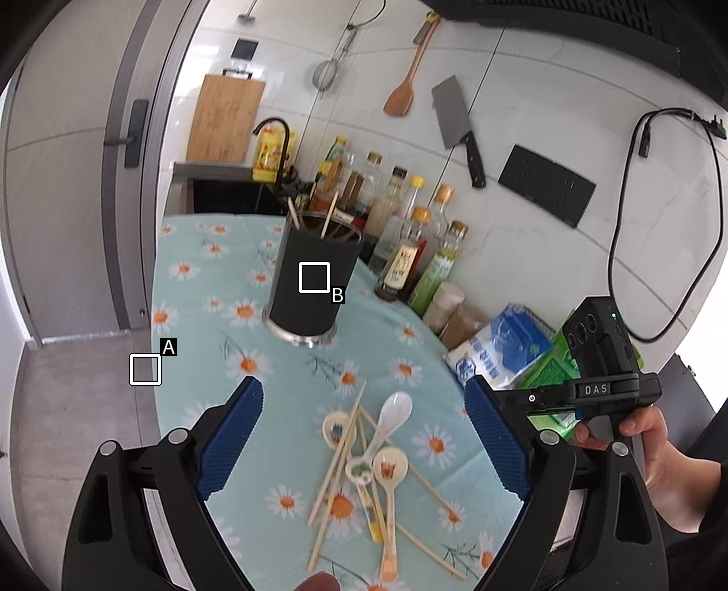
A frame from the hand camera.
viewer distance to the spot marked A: 103.8 cm
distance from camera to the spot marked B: 34.2 cm
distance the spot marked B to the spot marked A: 127.9 cm
